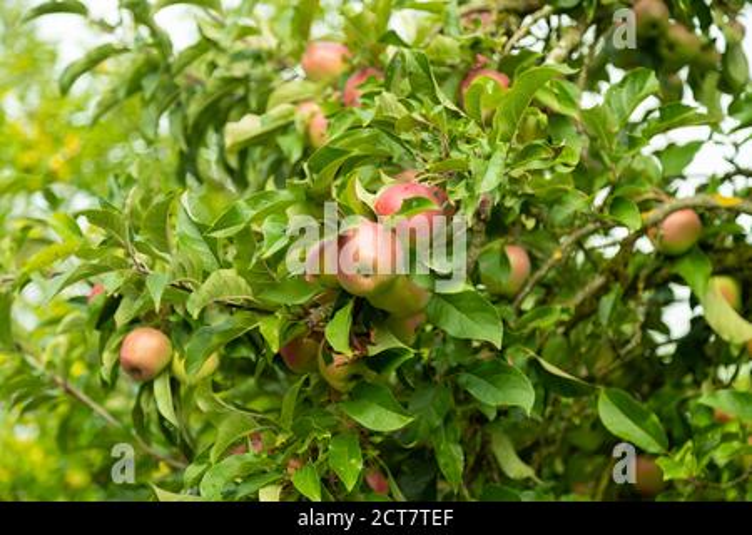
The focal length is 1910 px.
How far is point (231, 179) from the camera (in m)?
2.42
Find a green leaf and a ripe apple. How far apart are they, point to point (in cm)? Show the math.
Green leaf: pixel (498, 385), depth: about 188.2 cm
Ripe apple: pixel (368, 258), depth: about 169.7 cm
Offset across the image: about 17.8 cm
Depth offset = 188.2 - 169.7 = 18.5 cm
Distance = sqrt(offset across the image^2 + depth offset^2) = sqrt(17.8^2 + 18.5^2) = 25.7 cm
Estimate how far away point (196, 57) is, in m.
2.33
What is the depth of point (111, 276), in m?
1.85
